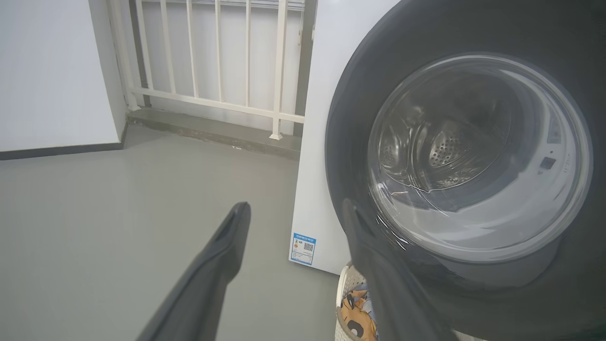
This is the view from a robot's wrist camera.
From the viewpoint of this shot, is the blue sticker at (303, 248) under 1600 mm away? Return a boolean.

True

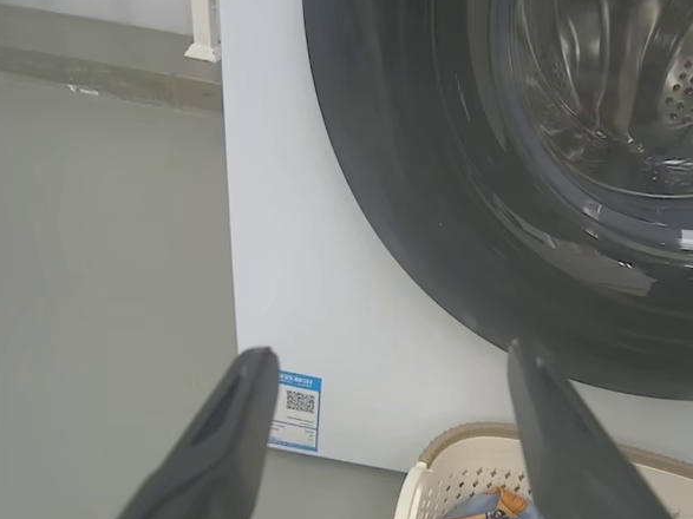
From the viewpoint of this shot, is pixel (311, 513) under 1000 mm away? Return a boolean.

True

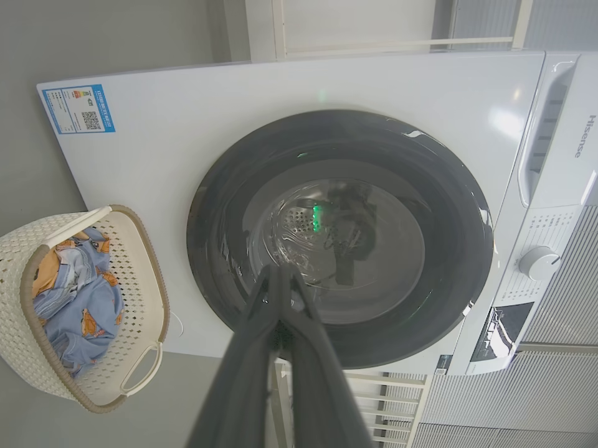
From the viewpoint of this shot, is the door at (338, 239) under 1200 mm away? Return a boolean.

True

